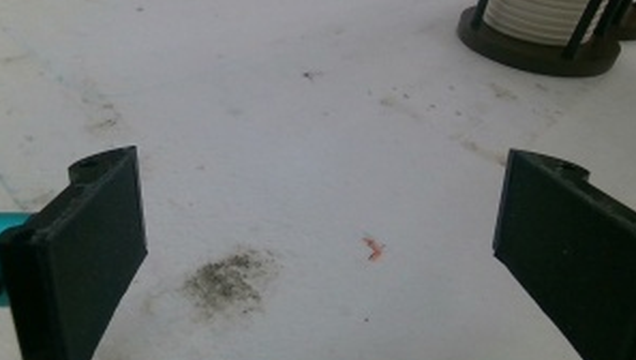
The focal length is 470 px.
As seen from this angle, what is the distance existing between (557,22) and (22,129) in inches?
12.62

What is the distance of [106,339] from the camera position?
13.3 centimetres

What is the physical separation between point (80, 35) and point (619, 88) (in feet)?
1.149

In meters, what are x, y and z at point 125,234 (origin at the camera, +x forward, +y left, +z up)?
(0.093, 0.040, -0.011)

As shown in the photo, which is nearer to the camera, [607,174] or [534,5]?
[607,174]

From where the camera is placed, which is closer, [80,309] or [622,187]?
[80,309]

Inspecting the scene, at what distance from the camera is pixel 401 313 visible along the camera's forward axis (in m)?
0.154

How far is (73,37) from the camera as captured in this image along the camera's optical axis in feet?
0.954

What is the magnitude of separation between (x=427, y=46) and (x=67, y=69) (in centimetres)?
23.6

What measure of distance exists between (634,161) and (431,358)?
16.9 cm

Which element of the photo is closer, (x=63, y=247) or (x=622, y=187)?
(x=63, y=247)

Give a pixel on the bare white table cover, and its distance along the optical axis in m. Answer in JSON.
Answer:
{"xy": [253, 127], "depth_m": 0.229}

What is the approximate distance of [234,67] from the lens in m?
0.278

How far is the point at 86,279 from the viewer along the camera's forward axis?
0.245 ft

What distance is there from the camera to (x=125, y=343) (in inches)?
5.20

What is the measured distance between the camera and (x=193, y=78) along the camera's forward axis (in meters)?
0.262

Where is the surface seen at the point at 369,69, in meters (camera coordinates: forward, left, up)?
(0.294, -0.032, 0.069)

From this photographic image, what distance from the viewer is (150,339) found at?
0.134 meters
